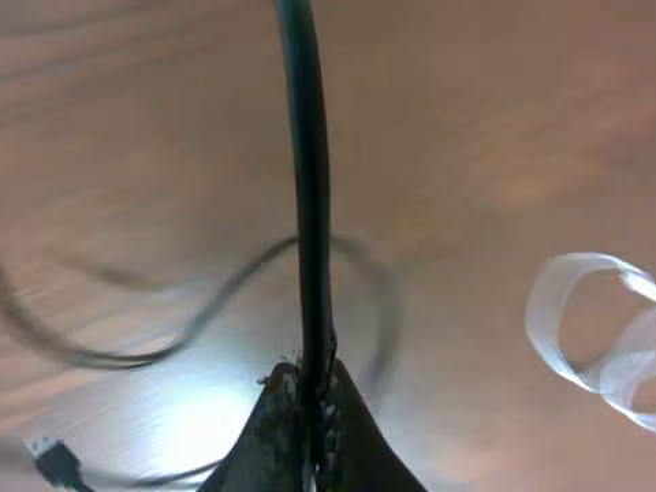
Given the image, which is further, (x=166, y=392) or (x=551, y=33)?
(x=551, y=33)

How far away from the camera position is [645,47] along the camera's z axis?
36.6cm

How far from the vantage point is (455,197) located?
35.2 cm

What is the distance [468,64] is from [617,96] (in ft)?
0.42

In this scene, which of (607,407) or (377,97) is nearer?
(377,97)

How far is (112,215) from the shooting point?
1.014 ft

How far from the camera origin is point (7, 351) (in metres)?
0.31

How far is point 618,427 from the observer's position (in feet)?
1.31

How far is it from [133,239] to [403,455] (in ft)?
0.90

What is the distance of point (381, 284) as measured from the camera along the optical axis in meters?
0.35

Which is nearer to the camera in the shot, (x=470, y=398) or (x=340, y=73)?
(x=340, y=73)

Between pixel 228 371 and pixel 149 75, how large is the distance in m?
0.22

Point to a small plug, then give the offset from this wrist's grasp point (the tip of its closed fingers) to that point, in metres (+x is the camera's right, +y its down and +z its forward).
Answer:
[52, 462], offset (-0.201, 0.129, 0.225)

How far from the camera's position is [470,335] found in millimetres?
367

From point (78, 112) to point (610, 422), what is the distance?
1.631ft

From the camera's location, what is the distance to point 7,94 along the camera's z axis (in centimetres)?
28.9

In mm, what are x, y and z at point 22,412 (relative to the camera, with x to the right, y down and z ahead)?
(-226, 123, 313)

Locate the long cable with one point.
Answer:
(305, 205)

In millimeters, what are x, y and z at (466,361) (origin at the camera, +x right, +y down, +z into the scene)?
(112, 94, 369)
